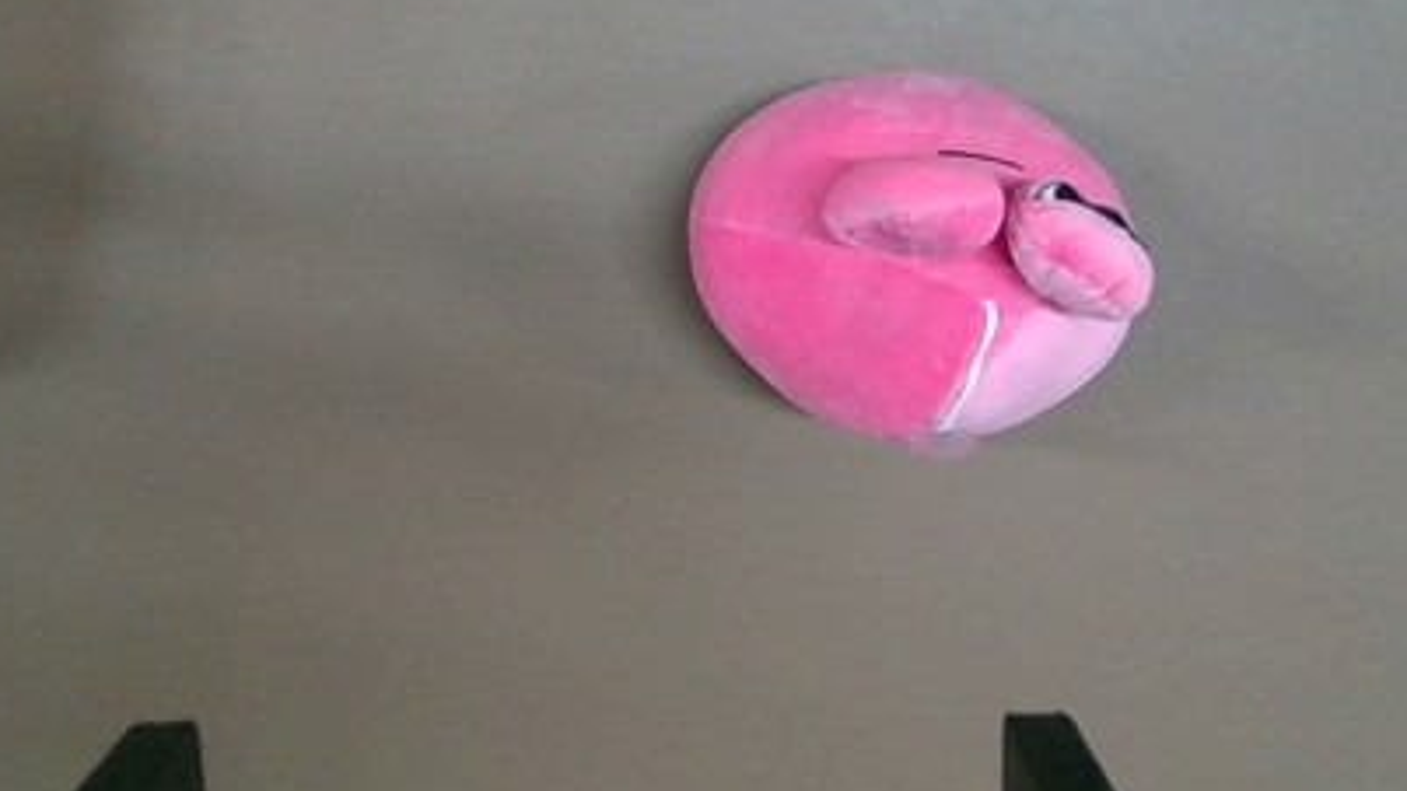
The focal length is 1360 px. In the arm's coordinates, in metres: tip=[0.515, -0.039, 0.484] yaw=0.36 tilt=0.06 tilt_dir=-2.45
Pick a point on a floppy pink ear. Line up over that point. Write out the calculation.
Floppy pink ear: pixel (908, 208)
Going straight down, the gripper lands at: (717, 263)
Error right in the picture ~ 0.067 m
Error up in the picture ~ 0.033 m
Picture right, in the arm's axes = (cos(yaw), sin(yaw)) = (cos(0.36), sin(0.36)) = (0.936, 0.352)
Picture up, in the arm's axes = (-sin(yaw), cos(yaw)) = (-0.352, 0.936)
Move = error right * picture right + error up * picture up = 0.067 * (0.936, 0.352) + 0.033 * (-0.352, 0.936) = (0.051, 0.054) m
Target = tip + move = (0.515, -0.039) + (0.051, 0.054) = (0.566, 0.015) m
Length of the move = sqrt(0.051**2 + 0.054**2) = 0.074 m
Lined up before the move (within 0.02 m)? 0.074 >= 0.02, so no
